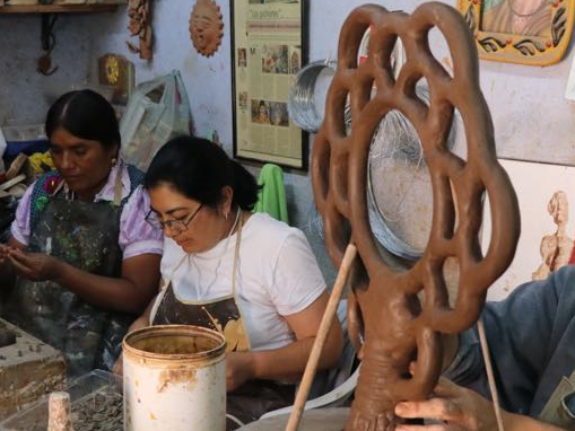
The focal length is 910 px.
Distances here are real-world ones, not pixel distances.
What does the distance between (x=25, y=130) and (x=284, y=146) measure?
2033 mm

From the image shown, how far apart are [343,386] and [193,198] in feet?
2.72

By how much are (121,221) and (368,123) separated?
256cm

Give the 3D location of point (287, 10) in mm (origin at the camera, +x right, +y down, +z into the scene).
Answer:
(-1, -922, 4185)

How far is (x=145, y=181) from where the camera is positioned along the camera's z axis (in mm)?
3111

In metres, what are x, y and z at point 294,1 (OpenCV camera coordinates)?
(0.03, -0.95, 4.14)

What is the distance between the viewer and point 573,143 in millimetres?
3042

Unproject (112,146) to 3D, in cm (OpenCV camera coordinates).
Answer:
(-75, -29, 390)

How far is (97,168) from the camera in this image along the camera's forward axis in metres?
3.85

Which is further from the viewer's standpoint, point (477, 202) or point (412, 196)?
point (412, 196)

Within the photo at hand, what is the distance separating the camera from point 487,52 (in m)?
3.30

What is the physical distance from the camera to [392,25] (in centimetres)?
135

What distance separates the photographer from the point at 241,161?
4.57m

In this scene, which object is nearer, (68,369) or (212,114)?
(68,369)

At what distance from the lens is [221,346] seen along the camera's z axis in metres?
1.93

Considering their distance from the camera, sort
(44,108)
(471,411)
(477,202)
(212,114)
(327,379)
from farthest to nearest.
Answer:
(44,108) > (212,114) > (327,379) > (471,411) > (477,202)

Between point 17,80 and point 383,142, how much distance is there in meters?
2.90

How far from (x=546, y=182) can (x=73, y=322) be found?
6.61 ft

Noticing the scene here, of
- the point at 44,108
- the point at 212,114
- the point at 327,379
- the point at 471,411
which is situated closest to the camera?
the point at 471,411

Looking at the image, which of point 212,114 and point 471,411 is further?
point 212,114

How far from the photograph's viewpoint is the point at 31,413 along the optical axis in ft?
7.56

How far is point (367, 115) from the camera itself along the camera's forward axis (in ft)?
4.59

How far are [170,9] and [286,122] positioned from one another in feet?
4.02
